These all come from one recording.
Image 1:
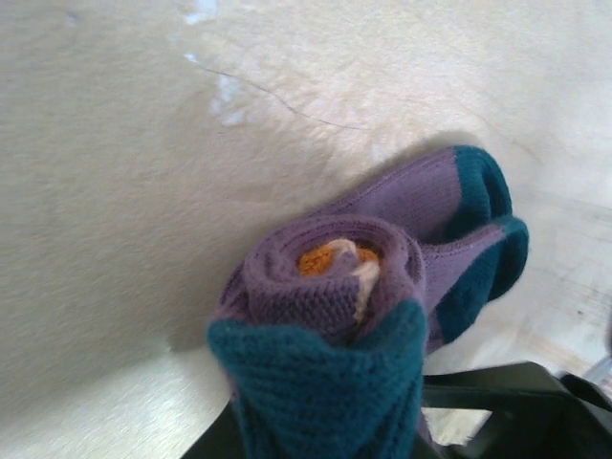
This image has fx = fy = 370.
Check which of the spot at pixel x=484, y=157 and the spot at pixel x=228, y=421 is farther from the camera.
The spot at pixel x=484, y=157

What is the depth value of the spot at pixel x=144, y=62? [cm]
7.0 centimetres

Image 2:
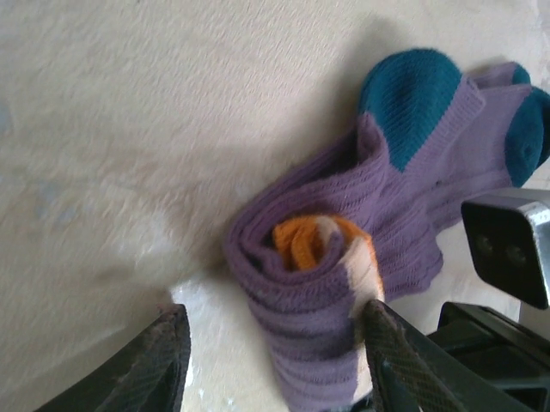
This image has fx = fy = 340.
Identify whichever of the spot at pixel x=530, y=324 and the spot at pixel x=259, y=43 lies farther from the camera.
The spot at pixel x=530, y=324

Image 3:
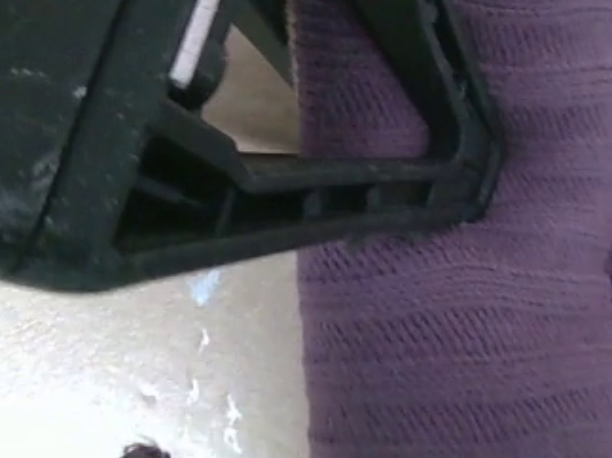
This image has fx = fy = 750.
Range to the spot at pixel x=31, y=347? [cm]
15.0 centimetres

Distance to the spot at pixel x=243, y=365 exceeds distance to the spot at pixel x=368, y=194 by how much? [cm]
5.2 centimetres

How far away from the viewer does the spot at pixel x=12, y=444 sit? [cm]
14.8 centimetres

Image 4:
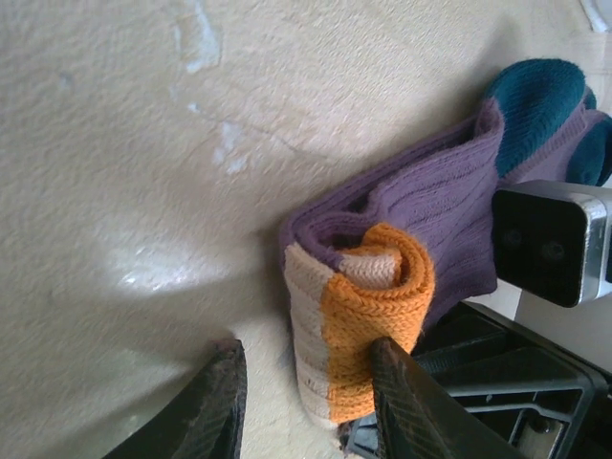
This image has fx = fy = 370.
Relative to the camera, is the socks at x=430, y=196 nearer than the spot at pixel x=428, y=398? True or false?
False

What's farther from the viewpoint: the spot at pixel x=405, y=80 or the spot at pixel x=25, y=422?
The spot at pixel x=405, y=80

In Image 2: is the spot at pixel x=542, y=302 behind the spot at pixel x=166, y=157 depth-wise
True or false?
True

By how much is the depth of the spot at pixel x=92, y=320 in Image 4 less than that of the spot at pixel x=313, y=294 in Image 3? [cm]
4.4 centimetres

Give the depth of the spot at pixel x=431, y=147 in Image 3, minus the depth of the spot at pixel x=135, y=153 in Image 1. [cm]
3.3 centimetres

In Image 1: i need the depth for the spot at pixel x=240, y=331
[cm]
6.8 centimetres

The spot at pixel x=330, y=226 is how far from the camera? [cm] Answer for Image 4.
9.6 centimetres

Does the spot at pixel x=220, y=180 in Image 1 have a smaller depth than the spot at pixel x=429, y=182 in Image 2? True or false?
True

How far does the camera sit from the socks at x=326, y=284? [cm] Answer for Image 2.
8.3 centimetres

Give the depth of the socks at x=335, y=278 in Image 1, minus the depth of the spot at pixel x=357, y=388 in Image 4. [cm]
-2.2 centimetres

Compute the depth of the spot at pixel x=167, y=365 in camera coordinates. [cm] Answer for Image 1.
9.6 centimetres

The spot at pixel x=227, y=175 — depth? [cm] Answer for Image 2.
10.0 centimetres

